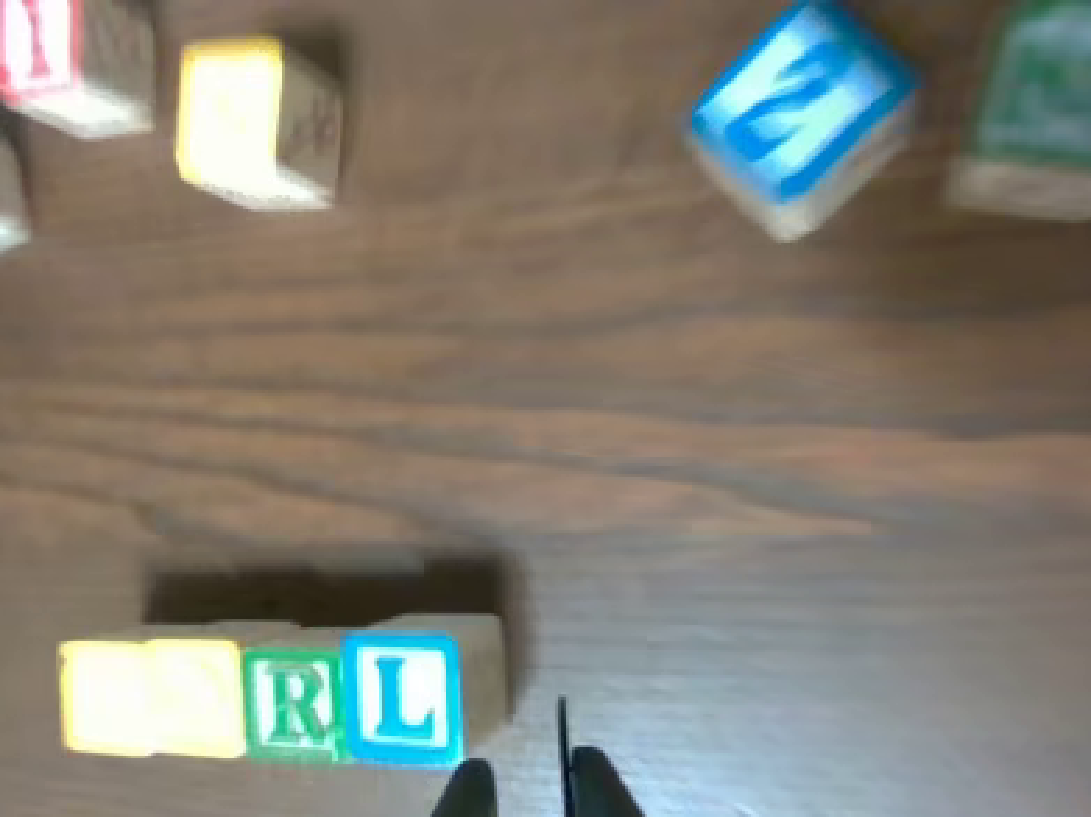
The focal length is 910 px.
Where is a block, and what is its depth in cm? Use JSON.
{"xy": [263, 110], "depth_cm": 22.1}
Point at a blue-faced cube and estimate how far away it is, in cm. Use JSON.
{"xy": [802, 115], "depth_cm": 17.6}
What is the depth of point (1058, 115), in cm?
16.1
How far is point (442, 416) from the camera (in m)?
0.240
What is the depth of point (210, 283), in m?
0.266
